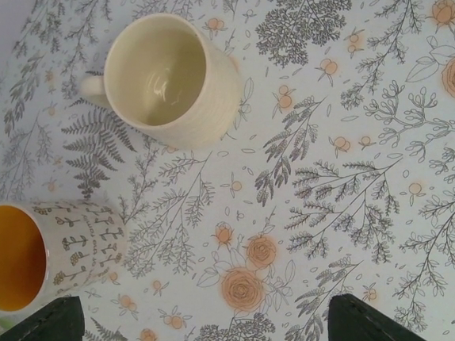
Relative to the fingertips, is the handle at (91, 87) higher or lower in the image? Higher
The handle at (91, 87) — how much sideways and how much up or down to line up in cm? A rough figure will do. 10 centimeters to the left / 3 centimeters up
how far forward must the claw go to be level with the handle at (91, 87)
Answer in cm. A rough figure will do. About 23 centimeters
